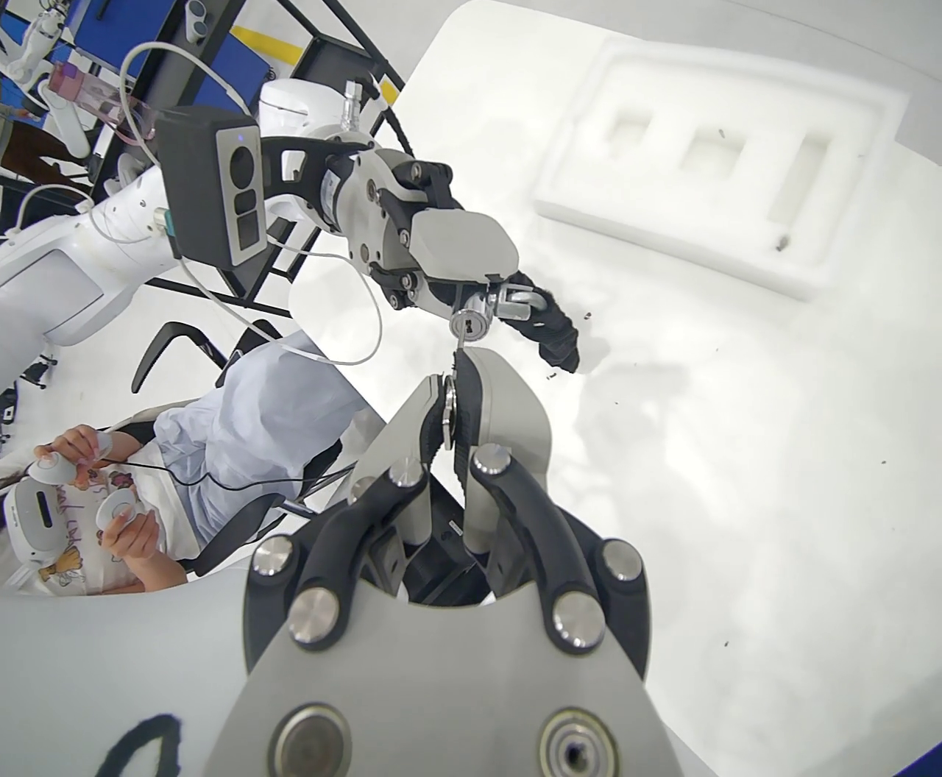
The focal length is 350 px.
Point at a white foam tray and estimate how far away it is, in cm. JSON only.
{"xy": [744, 165], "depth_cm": 33.0}
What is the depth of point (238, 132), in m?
0.147
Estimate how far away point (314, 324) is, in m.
0.613
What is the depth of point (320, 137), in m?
0.243
